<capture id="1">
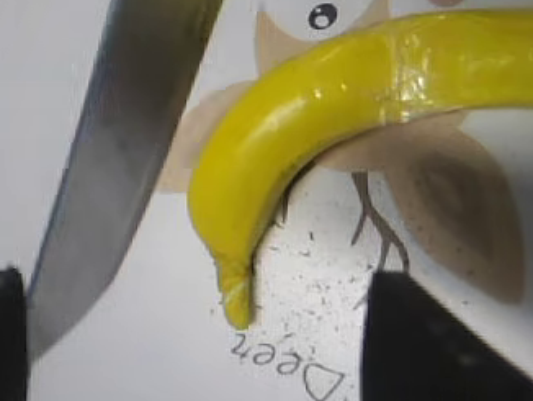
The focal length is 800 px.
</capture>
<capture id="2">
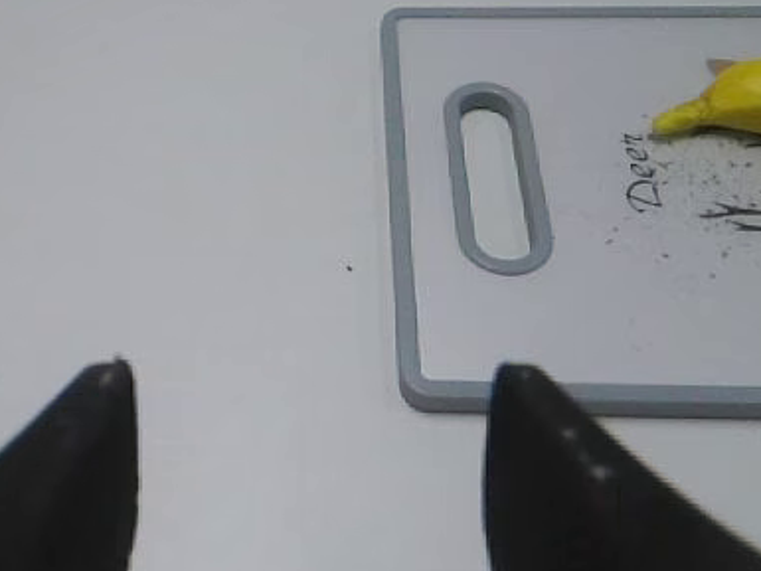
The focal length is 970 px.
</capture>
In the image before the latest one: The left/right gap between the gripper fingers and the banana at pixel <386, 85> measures 66 mm right.
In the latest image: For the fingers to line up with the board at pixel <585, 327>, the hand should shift 112 mm right.
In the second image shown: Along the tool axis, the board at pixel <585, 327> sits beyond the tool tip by 241 mm.
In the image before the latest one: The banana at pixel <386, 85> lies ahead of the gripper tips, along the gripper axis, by 152 mm.
